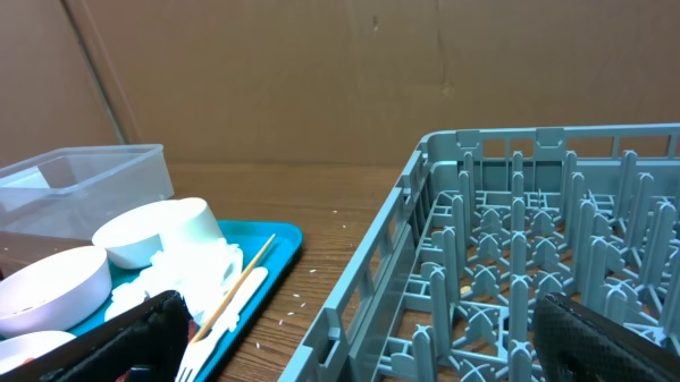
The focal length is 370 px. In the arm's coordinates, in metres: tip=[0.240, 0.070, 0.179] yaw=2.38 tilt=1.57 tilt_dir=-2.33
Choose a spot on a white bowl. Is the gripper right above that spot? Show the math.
White bowl: pixel (57, 307)
Where the gripper would land: below the picture
Offset right in the picture ≈ -0.325 m
Offset up in the picture ≈ 0.199 m
Picture right, in the arm's axes = (cos(yaw), sin(yaw)) = (cos(2.38), sin(2.38)) = (-0.724, 0.690)
Picture up, in the arm's axes = (-sin(yaw), cos(yaw)) = (-0.690, -0.724)
Move = offset right × picture right + offset up × picture up = -0.325 × (-0.724, 0.690) + 0.199 × (-0.690, -0.724) = (0.098, -0.368) m
Goal = tip + move = (0.240, 0.070) + (0.098, -0.368) = (0.338, -0.298) m
Distance to move = √(0.098² + (-0.368)²) = 0.381 m
Lined up (within 0.02 m)? 0.381 ≥ 0.02, so no
